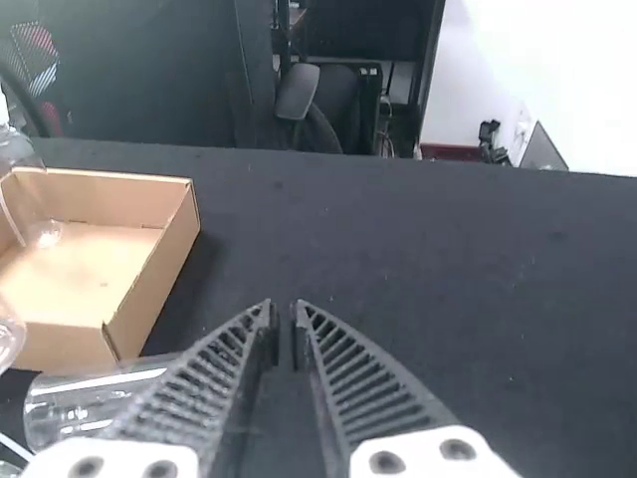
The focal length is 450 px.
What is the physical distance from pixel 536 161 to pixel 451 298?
1.104 meters

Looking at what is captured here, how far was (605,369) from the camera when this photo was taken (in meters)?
0.274

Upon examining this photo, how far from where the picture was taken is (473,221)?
0.379m

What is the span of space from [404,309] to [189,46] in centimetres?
49.7

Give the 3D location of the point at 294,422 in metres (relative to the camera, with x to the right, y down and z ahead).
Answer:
(-0.010, 0.105, 0.252)

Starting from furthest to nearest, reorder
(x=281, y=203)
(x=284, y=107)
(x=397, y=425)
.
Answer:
(x=284, y=107) → (x=281, y=203) → (x=397, y=425)

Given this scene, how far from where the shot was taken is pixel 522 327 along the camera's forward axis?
29.8 centimetres

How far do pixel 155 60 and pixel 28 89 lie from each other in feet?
0.863

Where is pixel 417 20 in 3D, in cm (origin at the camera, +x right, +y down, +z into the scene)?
(35.3, -70.9, 150.8)

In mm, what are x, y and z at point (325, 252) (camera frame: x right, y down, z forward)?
(11, 15, 353)

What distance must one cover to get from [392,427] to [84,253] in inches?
13.00

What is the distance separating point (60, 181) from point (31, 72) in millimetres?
490

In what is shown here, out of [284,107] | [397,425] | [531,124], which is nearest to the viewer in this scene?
[397,425]

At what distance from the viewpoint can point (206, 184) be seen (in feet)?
1.397

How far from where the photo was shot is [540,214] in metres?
0.384

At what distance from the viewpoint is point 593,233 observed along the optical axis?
365 millimetres

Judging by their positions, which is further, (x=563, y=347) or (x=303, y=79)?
(x=303, y=79)

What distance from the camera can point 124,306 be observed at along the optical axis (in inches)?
10.26

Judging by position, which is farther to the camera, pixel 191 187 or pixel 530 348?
pixel 191 187

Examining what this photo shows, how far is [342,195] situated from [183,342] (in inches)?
7.60

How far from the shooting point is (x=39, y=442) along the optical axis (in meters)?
0.227

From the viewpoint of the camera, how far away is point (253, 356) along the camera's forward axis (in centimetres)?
11.0

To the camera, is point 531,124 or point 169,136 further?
point 531,124
